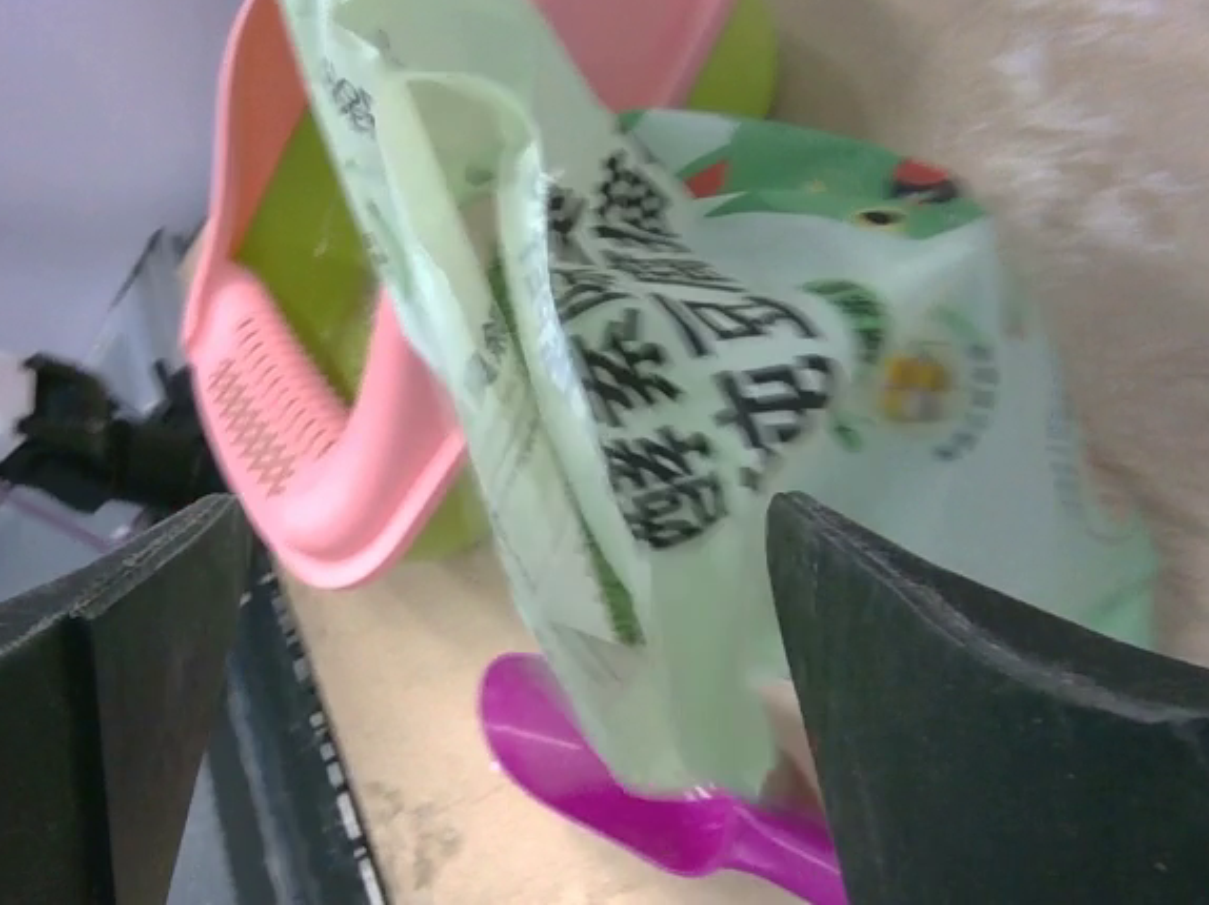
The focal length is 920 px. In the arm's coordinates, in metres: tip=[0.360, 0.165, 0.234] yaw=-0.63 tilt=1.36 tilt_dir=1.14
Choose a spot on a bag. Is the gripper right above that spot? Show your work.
Bag: at (717, 316)
Going straight down, the gripper lands at: (562, 525)
Error right in the picture ≈ 0.018 m
Error up in the picture ≈ 0.044 m
Picture right, in the arm's axes = (cos(yaw), sin(yaw)) = (cos(-0.63), sin(-0.63)) = (0.808, -0.589)
Picture up, in the arm's axes = (-sin(yaw), cos(yaw)) = (0.589, 0.808)
Move = error right × picture right + error up × picture up = 0.018 × (0.808, -0.589) + 0.044 × (0.589, 0.808) = (0.040, 0.025) m
Target = tip + move = (0.360, 0.165) + (0.040, 0.025) = (0.400, 0.190) m
Distance to move = √(0.040² + 0.025²) = 0.047 m
Lined up (within 0.02 m)? 0.047 ≥ 0.02, so no
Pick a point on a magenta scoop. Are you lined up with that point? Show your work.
Magenta scoop: at (698, 832)
Going straight down, the gripper lands at: (562, 525)
Error right in the picture ≈ -0.094 m, ignoring height (the point only appears right of the landing spot because of the viewpoint)
Error up in the picture ≈ -0.058 m
Picture right, in the arm's axes = (cos(yaw), sin(yaw)) = (cos(-0.63), sin(-0.63)) = (0.808, -0.589)
Picture up, in the arm's axes = (-sin(yaw), cos(yaw)) = (0.589, 0.808)
Move = error right × picture right + error up × picture up = -0.094 × (0.808, -0.589) + (-0.058) × (0.589, 0.808) = (-0.110, 0.009) m
Target = tip + move = (0.360, 0.165) + (-0.110, 0.009) = (0.250, 0.174) m
Distance to move = √((-0.110)² + 0.009²) = 0.110 m
Lined up (within 0.02 m)? 0.110 ≥ 0.02, so no
